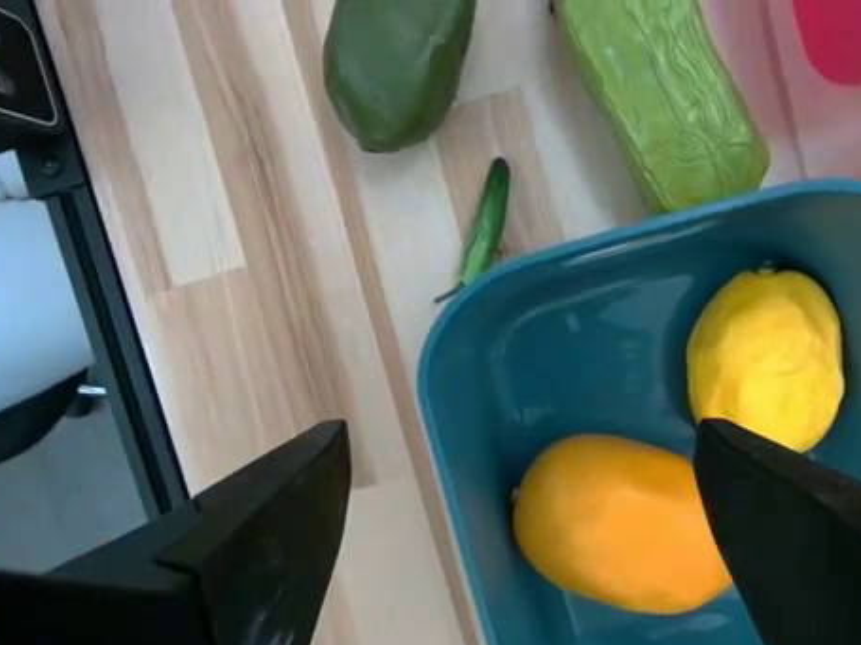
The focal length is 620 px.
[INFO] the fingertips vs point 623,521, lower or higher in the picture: higher
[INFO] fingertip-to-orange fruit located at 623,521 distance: 10 cm
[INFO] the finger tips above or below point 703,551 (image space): above
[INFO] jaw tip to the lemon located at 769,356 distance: 12 cm
